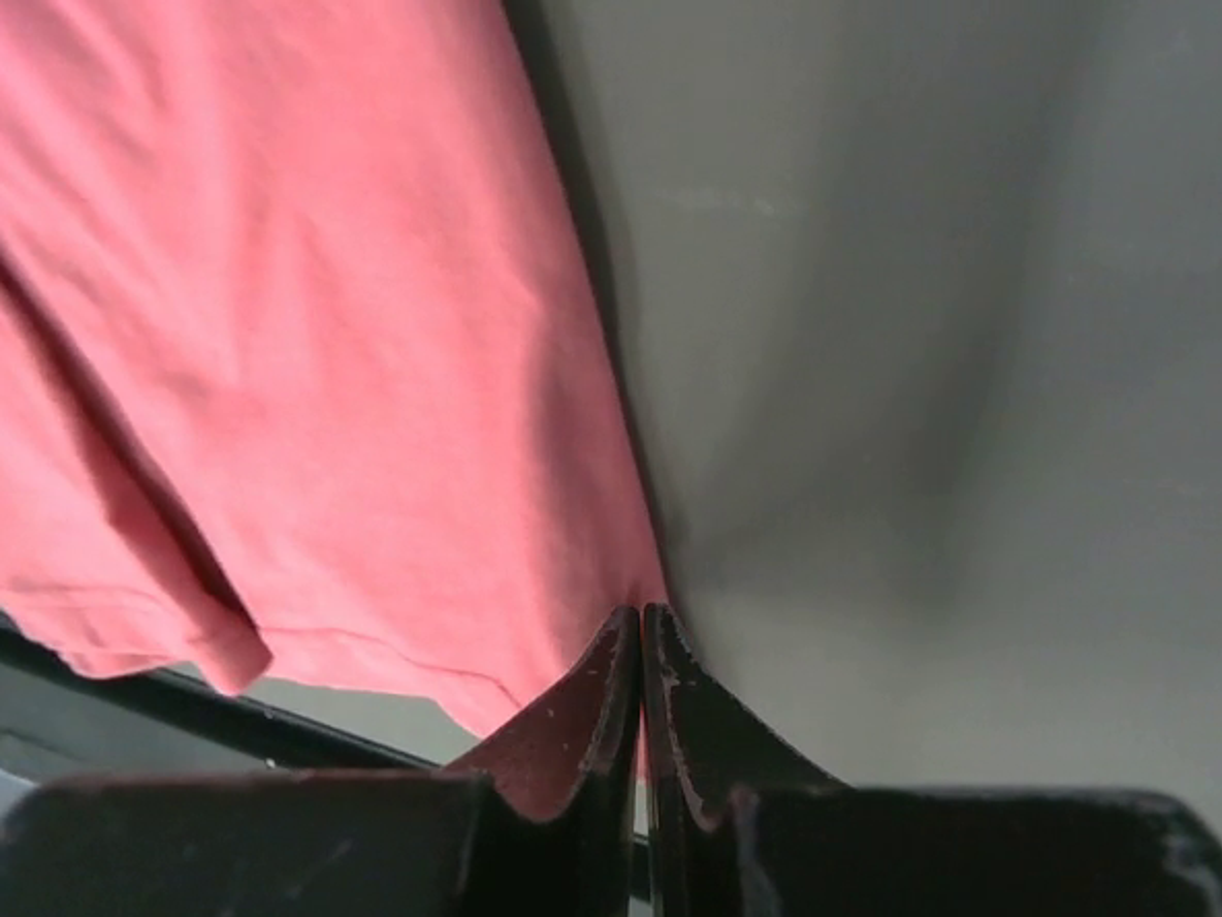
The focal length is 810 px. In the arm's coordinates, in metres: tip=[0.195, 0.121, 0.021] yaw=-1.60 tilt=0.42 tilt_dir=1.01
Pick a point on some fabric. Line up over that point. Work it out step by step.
Fabric: at (314, 445)
Going straight down, the gripper lands at: (658, 580)
Error right in the picture ≈ -0.074 m
Error up in the picture ≈ 0.014 m
Picture right, in the arm's axes = (cos(yaw), sin(yaw)) = (cos(-1.60), sin(-1.60)) = (-0.029, -1.000)
Picture up, in the arm's axes = (-sin(yaw), cos(yaw)) = (1.000, -0.029)
Move = error right * picture right + error up * picture up = -0.074 * (-0.029, -1.000) + 0.014 * (1.000, -0.029) = (0.016, 0.074) m
Goal = tip + move = (0.195, 0.121) + (0.016, 0.074) = (0.211, 0.195) m
Length of the move = sqrt(0.016^2 + 0.074^2) = 0.076 m
Lined up before the move (within 0.02 m)? 0.076 >= 0.02, so no
